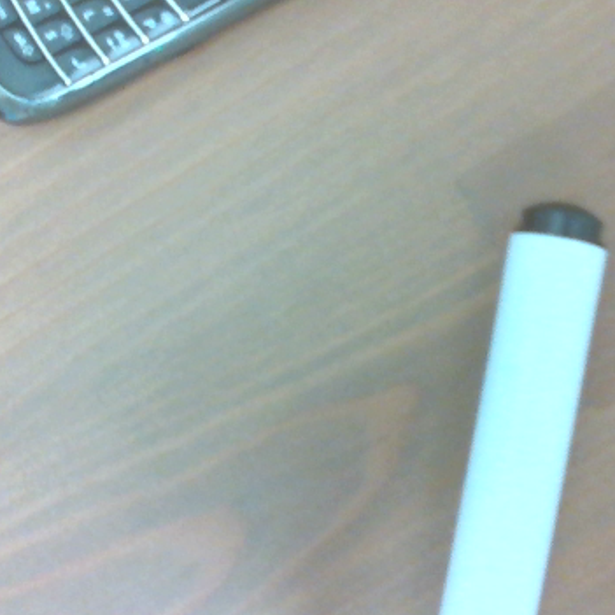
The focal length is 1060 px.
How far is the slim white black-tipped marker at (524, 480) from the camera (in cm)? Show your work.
True size ≈ 1.7 cm
Opposite edges: (468, 470), (561, 488)
Size in pixels = √((561 - 468)² + (488 - 470)²) = 95 px
Distance from the camera = focal length · true size / size in pixels = 1060 · 1.7 / 95 = 19.0 cm
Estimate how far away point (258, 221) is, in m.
0.210
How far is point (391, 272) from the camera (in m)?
0.208
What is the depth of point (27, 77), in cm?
20.3
